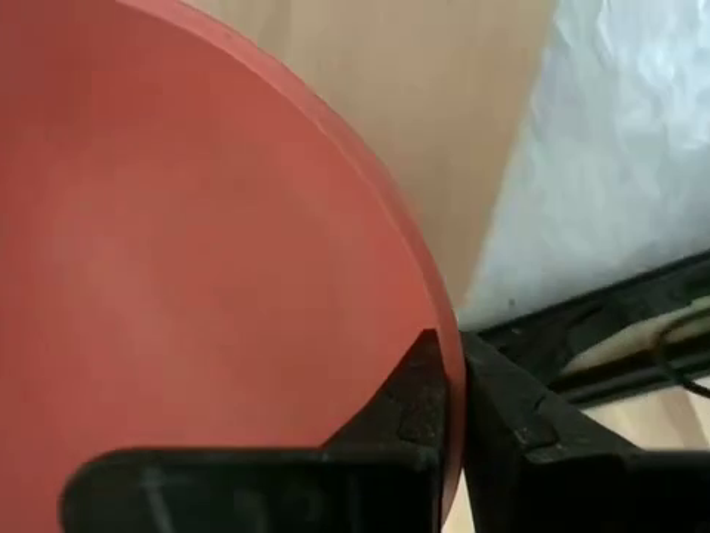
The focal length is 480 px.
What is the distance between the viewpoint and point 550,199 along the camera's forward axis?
11.37 inches

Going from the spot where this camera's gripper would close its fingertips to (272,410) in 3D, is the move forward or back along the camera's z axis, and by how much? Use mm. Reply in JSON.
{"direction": "forward", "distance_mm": 27}

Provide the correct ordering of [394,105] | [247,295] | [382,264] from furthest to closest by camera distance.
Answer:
[394,105] > [247,295] > [382,264]

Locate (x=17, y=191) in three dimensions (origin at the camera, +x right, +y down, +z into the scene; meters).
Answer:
(-0.089, -0.020, 0.135)

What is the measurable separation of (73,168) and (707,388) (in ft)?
1.165

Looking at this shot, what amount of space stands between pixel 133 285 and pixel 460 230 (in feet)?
0.751

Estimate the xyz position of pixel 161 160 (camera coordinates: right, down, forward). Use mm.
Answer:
(-48, -26, 124)

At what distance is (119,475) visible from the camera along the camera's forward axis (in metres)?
0.036

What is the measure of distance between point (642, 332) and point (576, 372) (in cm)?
5.2

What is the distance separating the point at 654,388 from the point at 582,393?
4.6 centimetres

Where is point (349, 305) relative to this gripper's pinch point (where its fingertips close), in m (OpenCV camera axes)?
(-0.023, -0.010, 0.009)

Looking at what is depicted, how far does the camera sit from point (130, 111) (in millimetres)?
118

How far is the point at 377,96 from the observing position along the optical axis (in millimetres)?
308

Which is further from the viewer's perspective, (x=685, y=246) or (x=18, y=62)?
(x=685, y=246)

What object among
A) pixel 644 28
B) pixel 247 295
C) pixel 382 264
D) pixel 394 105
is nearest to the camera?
pixel 382 264

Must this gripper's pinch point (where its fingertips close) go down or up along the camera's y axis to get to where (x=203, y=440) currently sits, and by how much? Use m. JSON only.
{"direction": "down", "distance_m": 0.031}

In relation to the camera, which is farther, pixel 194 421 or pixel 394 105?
pixel 394 105

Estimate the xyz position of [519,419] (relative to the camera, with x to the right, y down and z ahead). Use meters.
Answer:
(0.022, 0.021, 0.063)

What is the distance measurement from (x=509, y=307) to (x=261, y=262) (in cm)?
24.5

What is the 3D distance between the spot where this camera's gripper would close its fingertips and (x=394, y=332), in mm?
13

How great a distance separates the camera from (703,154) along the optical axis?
0.253m

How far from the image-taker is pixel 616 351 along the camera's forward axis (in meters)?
0.299

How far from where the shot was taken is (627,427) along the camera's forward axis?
312mm

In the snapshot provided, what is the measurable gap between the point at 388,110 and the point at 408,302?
0.757 ft

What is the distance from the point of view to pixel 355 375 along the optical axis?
12.0 cm

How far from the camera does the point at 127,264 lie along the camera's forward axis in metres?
0.141
